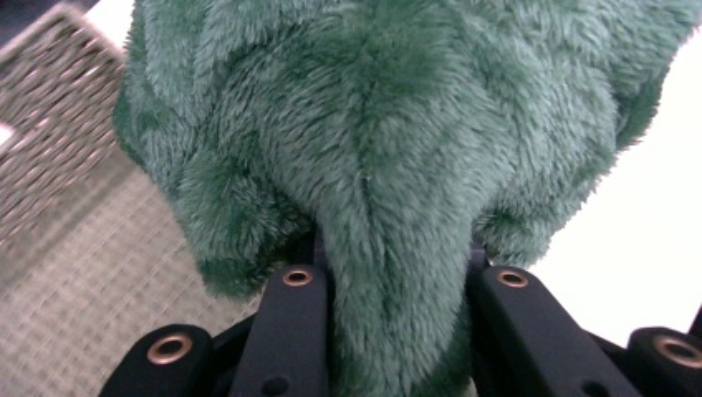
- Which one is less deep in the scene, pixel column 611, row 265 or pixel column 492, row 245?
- Pixel column 492, row 245.
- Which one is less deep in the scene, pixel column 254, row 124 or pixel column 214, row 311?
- Pixel column 254, row 124.
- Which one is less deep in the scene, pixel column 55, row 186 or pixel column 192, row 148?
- Pixel column 192, row 148.
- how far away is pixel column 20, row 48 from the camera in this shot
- About 8.7 inches.
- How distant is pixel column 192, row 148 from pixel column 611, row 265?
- About 12.5 inches.
